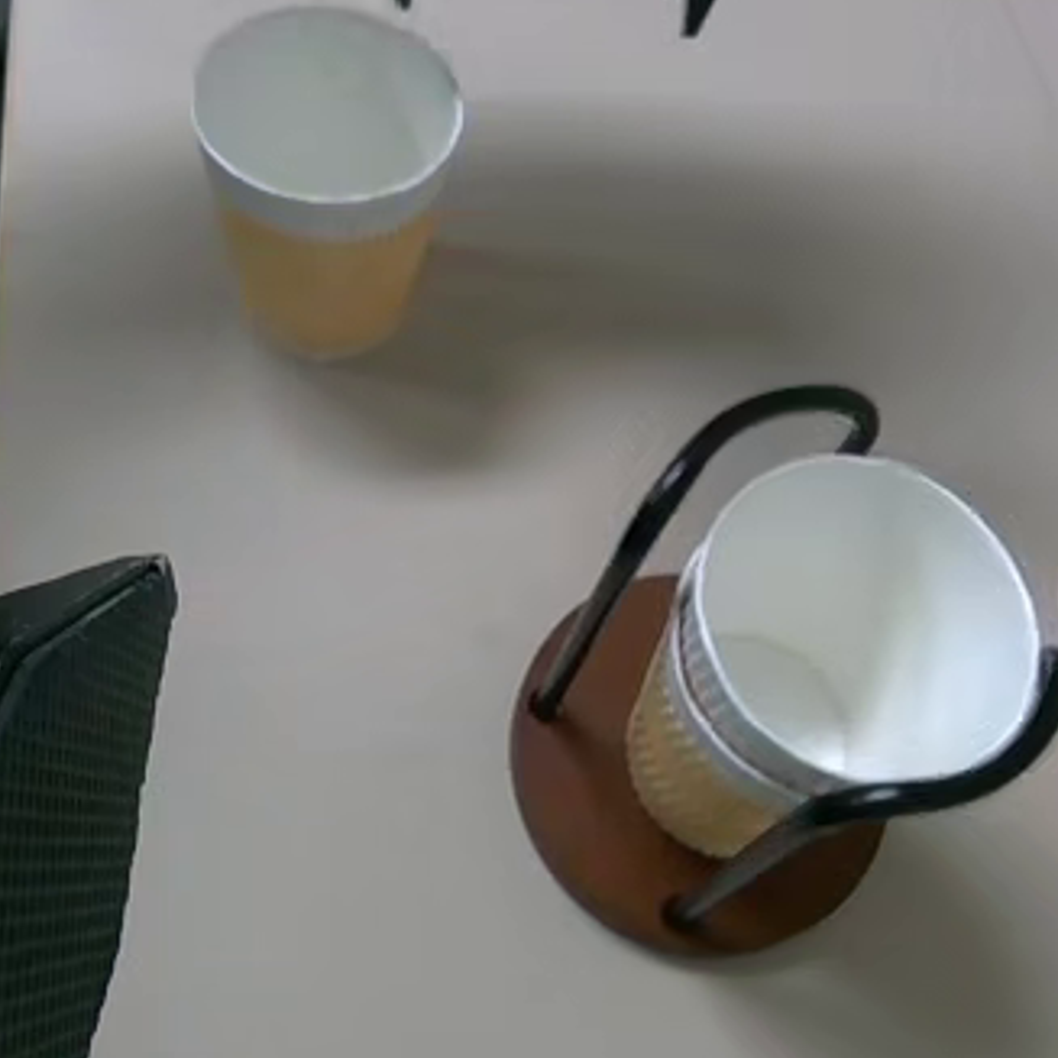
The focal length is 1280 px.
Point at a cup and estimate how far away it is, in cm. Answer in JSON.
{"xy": [328, 114], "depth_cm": 35.9}
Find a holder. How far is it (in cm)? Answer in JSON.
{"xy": [668, 897], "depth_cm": 31.3}
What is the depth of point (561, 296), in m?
0.42
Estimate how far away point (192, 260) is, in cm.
41.3
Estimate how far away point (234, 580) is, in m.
0.36
